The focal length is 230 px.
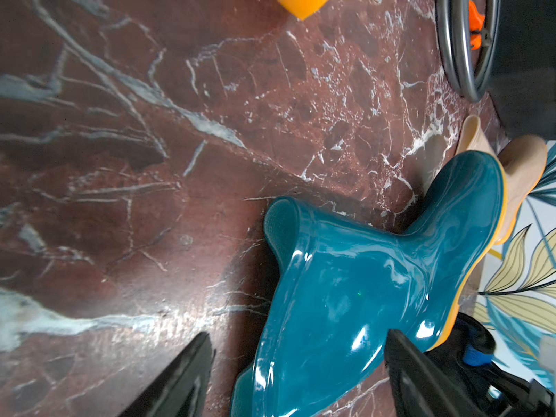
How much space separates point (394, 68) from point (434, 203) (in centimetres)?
15.4

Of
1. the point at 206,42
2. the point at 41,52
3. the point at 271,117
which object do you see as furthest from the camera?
the point at 271,117

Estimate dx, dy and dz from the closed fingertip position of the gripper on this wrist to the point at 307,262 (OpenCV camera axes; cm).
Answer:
(0.9, -2.0, 4.4)

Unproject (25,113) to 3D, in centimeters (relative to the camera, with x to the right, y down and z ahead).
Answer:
(-9.2, -3.3, 9.4)

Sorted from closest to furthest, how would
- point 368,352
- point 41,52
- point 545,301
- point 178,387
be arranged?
point 178,387
point 41,52
point 368,352
point 545,301

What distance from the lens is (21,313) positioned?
0.102 meters

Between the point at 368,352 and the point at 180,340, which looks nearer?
the point at 180,340

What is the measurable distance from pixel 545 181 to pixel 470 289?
0.350m

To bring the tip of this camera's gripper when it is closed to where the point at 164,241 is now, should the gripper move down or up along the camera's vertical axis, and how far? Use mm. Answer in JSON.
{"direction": "up", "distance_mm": 34}

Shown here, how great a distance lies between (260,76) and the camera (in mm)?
145

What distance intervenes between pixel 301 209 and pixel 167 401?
97 mm

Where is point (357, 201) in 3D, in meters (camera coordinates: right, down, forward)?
(0.078, -0.007, 0.221)

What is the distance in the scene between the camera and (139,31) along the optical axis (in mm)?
109

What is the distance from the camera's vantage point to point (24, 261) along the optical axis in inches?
3.95

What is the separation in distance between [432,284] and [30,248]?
1.026 feet

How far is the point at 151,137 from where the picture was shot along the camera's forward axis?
118 mm

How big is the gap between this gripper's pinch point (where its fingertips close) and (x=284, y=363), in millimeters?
74

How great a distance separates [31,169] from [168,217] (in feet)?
0.166

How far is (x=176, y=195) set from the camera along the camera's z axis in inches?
5.04

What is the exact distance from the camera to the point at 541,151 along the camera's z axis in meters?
0.437

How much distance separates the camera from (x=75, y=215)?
0.107 meters

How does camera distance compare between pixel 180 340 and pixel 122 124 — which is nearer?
pixel 122 124

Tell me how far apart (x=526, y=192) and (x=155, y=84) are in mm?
666

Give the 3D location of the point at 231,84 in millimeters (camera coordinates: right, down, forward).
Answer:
(-26, -66, 136)

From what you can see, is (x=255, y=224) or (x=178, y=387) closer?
(x=178, y=387)

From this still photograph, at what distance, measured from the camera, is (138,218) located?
4.72 inches

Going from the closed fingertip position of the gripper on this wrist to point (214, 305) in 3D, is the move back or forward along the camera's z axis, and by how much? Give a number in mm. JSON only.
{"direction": "forward", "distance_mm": 55}
